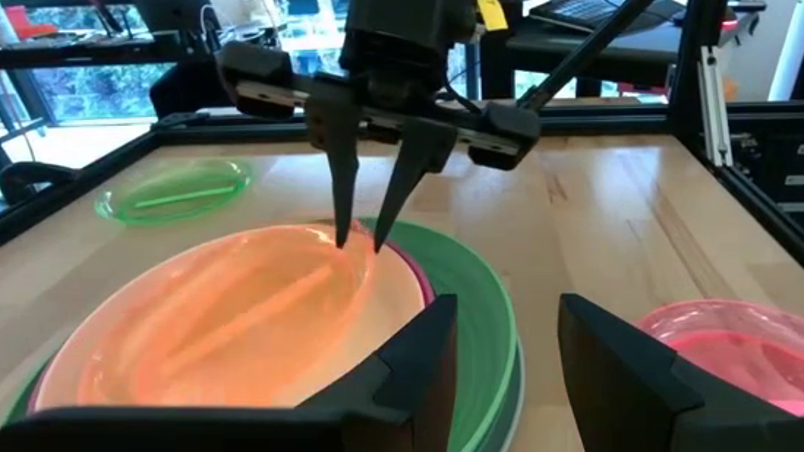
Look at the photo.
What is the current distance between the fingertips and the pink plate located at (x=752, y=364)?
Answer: about 25.4 cm
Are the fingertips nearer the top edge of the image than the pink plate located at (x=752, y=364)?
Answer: yes
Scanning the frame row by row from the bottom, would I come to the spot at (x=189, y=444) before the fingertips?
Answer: yes
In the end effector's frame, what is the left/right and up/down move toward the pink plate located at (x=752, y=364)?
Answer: 16.7 cm to the right, then 12.1 cm down
